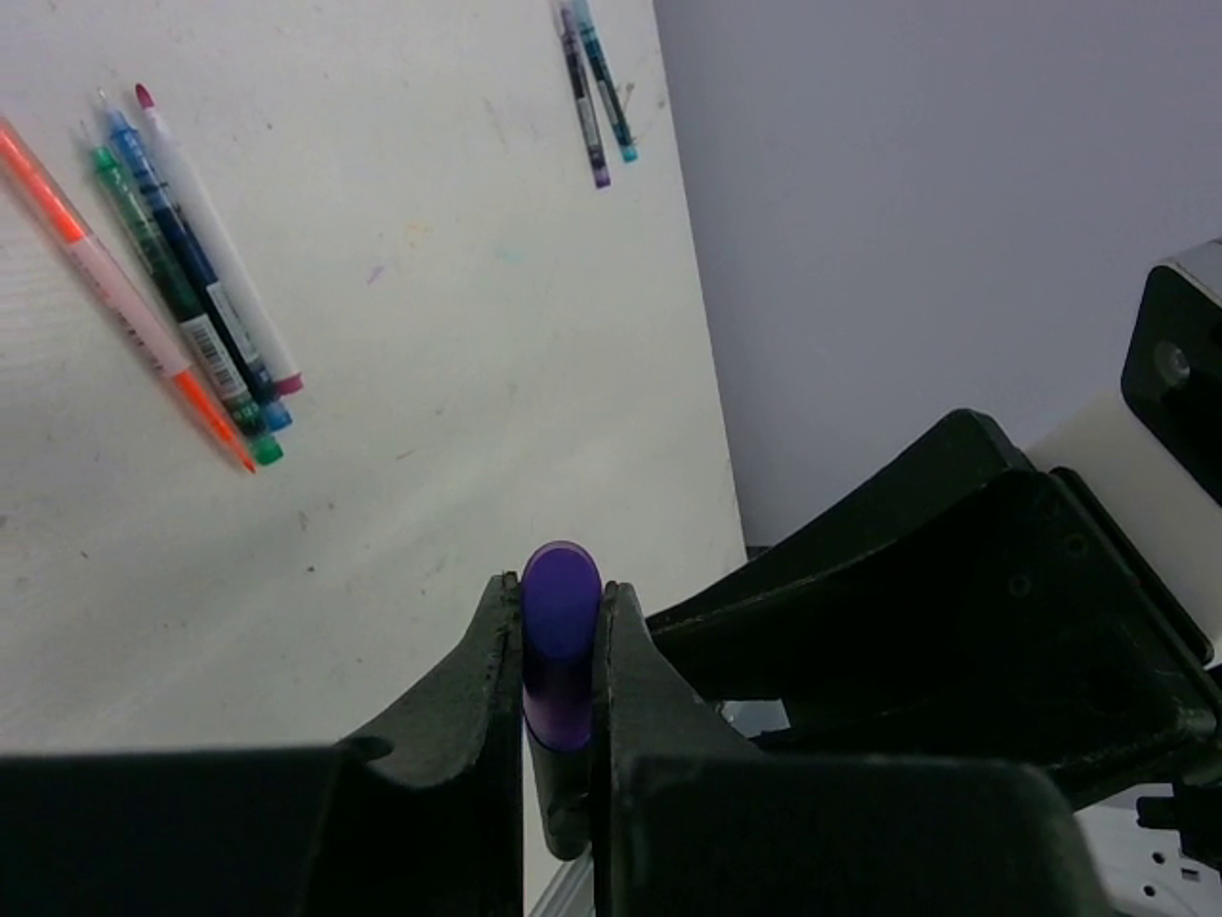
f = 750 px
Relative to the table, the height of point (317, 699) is zero millimetres.
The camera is two hundred fifty-eight millimetres above the table.
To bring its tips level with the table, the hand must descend one hundred seventy-nine millimetres.
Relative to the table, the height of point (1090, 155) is three hundred four millimetres.
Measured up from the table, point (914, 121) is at one hundred eighty-four millimetres.
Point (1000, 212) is two hundred forty-two millimetres above the table.
